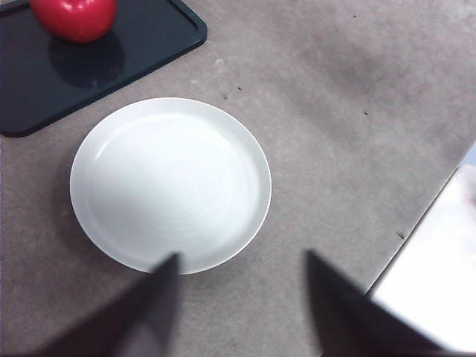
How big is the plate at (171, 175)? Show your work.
Actual span ≈ 18.6 cm
Edge pixels: (70, 185), (271, 185)
Span in pixels = 271 - 70 = 201 px
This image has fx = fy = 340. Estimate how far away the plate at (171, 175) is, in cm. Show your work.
Distance = focal length * actual span / span in pixels = 340 * 18.6 / 201 = 31.5 cm
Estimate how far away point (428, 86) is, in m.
0.488
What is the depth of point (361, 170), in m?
0.397
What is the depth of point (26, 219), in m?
0.296
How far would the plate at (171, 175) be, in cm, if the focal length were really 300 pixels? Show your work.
Distance = focal length * actual span / span in pixels = 300 * 18.6 / 201 = 27.8 cm
